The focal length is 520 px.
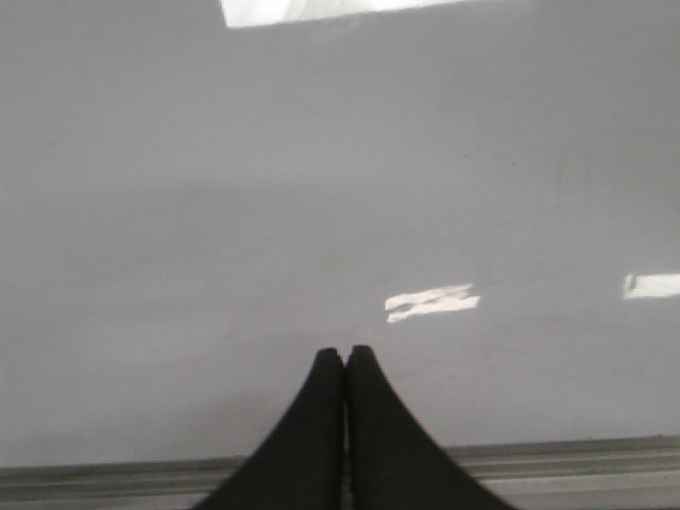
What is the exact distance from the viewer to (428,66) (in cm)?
15.5

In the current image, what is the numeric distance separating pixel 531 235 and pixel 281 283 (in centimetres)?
7.7

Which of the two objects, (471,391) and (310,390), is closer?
(310,390)

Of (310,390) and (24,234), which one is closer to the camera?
(310,390)

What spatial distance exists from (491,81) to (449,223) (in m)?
0.04

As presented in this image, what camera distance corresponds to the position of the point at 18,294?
161 millimetres

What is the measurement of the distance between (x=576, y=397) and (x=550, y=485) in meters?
0.03

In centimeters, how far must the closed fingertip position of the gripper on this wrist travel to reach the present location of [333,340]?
4.2

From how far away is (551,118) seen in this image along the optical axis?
154 mm

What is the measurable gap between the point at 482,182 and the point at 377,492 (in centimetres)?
11.1

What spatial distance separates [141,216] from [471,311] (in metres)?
0.10

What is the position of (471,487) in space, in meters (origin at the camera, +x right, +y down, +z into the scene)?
(0.016, 0.030, 0.064)

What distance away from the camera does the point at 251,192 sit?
6.23 inches

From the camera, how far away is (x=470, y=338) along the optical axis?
6.20 inches

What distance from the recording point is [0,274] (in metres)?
0.16

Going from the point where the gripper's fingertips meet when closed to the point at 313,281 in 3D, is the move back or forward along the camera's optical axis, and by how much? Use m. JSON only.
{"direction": "forward", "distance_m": 0.042}

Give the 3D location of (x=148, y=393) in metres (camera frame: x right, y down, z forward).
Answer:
(-0.061, 0.046, 0.162)

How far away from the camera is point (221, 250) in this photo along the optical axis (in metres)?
0.16

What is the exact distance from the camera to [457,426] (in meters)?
0.16

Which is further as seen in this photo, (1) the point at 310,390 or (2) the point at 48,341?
(2) the point at 48,341

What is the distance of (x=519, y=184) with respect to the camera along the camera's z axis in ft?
0.51

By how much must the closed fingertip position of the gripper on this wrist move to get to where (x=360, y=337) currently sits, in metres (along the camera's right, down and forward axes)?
(0.004, -0.003, 0.042)

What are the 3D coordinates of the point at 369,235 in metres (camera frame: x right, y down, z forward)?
(0.008, -0.003, 0.158)

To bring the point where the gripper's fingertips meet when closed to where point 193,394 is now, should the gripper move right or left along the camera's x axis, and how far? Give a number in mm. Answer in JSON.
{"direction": "left", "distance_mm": 47}

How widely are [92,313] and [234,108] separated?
0.251ft
